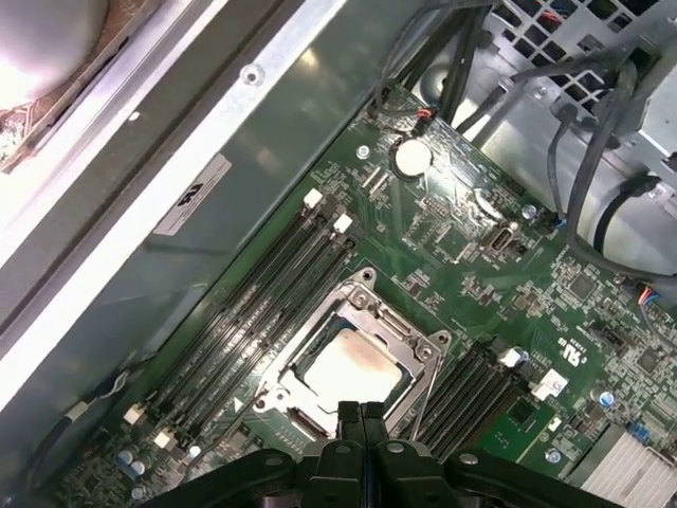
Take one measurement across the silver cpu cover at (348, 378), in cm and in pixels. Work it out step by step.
True span ≈ 8.3 cm
Endpoints: (306, 432), (399, 314)
Span in the image = √((399 − 306)² + (432 − 314)²) = 150 px
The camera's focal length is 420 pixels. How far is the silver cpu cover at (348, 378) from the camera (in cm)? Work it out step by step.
Depth = focal length × true span ÷ span in the image = 420 × 8.3 ÷ 150 = 23.2 cm
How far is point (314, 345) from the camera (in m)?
0.23
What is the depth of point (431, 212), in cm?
23.8
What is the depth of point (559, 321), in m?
0.24
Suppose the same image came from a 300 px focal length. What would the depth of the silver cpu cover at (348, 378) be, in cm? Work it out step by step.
Depth = focal length × true span ÷ span in the image = 300 × 8.3 ÷ 150 = 16.6 cm
